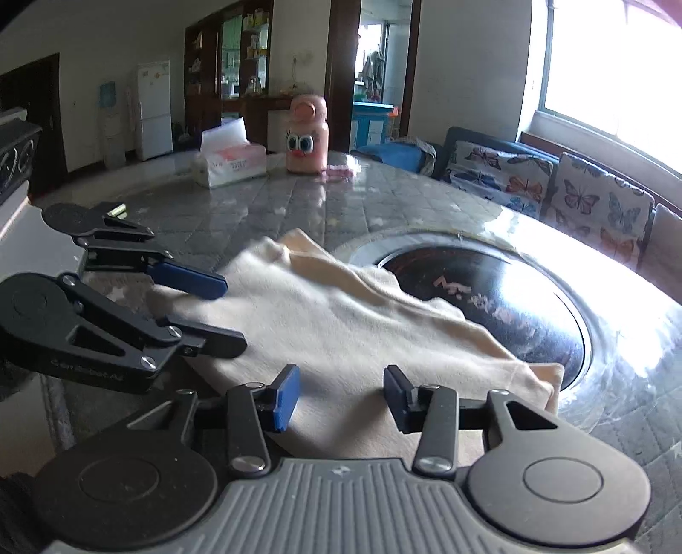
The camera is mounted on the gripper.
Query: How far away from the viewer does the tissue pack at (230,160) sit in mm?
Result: 493 mm.
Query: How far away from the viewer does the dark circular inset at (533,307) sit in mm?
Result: 285 mm.
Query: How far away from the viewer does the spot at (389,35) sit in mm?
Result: 3145 mm.
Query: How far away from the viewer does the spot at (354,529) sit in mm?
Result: 39 mm.
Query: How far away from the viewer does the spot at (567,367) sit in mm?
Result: 222 mm.
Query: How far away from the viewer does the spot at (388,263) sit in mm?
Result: 331 mm.
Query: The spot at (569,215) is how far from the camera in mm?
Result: 1309 mm.
